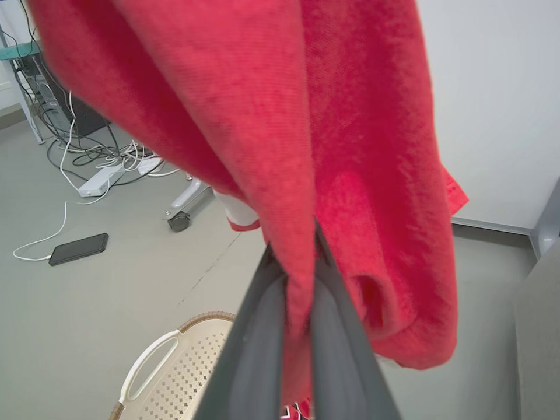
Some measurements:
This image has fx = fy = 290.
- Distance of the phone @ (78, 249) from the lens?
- 89.2 centimetres.
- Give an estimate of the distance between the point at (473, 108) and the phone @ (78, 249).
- 109.8 centimetres.
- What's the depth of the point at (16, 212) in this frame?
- 113.1 centimetres.
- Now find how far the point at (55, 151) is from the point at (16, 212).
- 57.5 centimetres.
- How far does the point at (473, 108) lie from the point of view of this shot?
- 50.8 centimetres.
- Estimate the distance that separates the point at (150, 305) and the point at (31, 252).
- 53.4 centimetres.
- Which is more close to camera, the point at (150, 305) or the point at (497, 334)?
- The point at (497, 334).
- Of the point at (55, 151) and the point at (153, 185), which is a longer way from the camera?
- The point at (55, 151).
